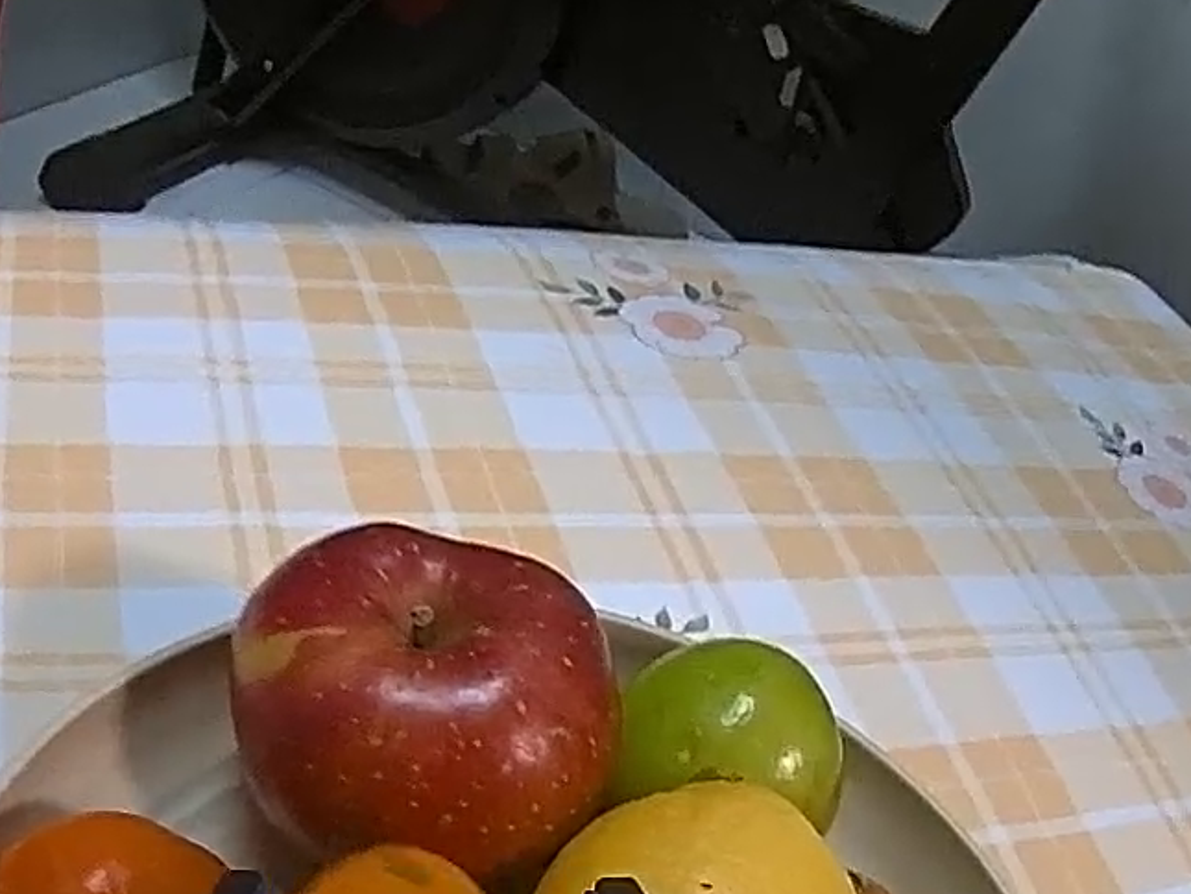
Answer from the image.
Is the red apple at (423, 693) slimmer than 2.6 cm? No
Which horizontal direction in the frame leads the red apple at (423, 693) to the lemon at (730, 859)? Right
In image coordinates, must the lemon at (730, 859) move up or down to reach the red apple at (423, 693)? Up
